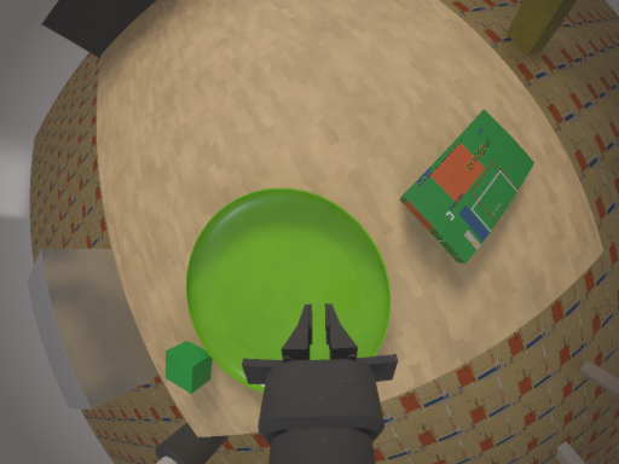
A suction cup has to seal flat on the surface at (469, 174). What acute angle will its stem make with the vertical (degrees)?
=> 9 deg
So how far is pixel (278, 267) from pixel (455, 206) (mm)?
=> 187 mm
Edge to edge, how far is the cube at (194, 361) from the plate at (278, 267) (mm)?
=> 17 mm
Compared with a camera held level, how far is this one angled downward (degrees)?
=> 76 deg
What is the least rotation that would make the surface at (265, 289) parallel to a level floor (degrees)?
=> 0 deg
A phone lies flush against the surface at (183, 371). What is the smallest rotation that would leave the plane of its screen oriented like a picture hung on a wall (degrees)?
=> 90 deg
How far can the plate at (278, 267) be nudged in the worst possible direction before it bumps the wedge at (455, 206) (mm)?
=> 46 mm
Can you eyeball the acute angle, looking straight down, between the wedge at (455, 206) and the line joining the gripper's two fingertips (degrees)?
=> 42 deg
